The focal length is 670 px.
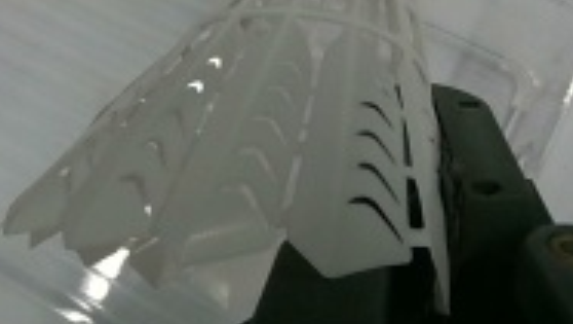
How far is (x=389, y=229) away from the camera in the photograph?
3.02 inches

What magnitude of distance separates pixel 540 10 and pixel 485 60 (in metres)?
0.03

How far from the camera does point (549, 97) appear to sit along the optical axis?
0.737 feet

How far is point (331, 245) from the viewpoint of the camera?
0.07 m

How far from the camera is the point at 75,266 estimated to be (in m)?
0.25

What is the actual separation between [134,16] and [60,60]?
0.106 ft

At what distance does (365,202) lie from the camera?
0.08m

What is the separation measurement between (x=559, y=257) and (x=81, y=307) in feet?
0.70

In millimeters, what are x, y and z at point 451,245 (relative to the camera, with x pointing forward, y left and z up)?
(81, -20, -10)

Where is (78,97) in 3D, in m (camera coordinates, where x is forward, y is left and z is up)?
(0.255, 0.076, 0.024)

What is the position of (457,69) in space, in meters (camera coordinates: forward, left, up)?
(0.231, -0.061, 0.033)

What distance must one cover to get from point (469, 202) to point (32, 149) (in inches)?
8.31

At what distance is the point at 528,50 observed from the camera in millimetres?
227

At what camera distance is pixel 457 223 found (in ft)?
0.27

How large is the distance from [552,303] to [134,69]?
21.0 cm

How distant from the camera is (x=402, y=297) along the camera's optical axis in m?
0.08

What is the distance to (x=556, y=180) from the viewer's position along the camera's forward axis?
22.3 centimetres
